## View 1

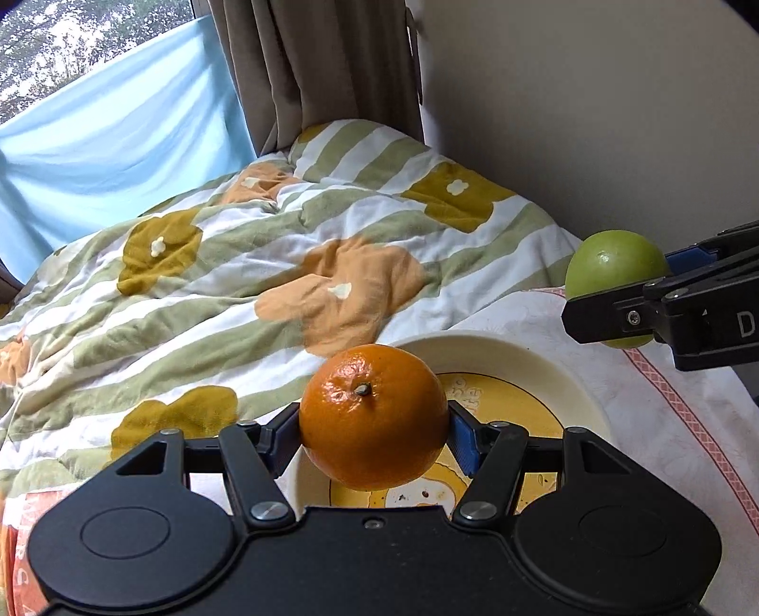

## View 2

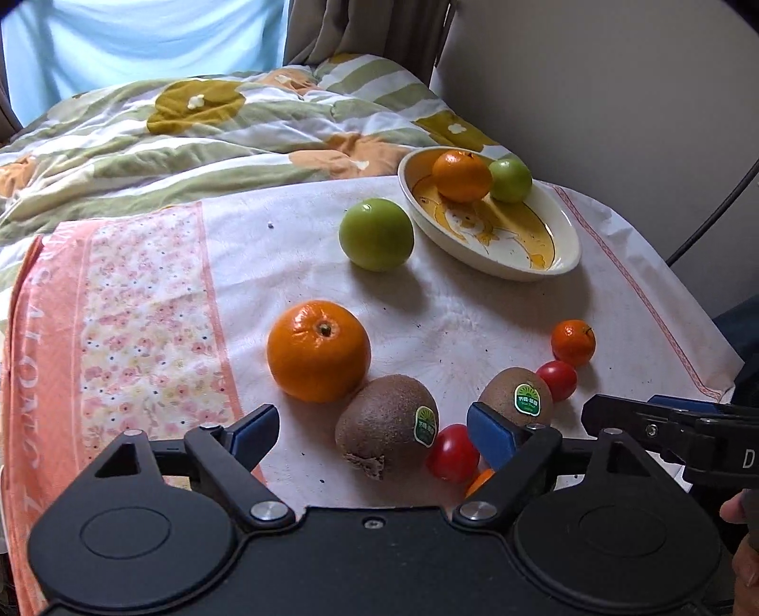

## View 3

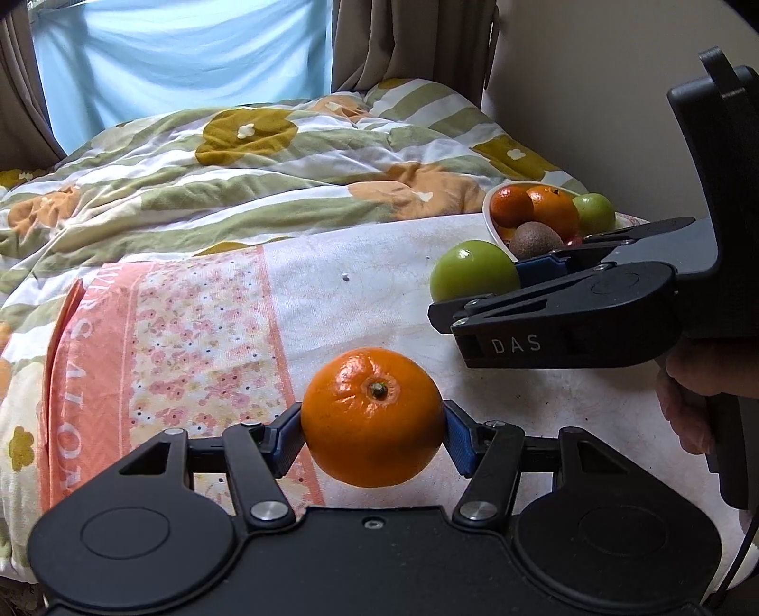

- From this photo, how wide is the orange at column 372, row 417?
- roughly 5.1 centimeters
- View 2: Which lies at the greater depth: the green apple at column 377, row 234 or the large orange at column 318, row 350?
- the green apple
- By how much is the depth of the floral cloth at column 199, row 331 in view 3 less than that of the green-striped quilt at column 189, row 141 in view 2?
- 39.0 centimeters
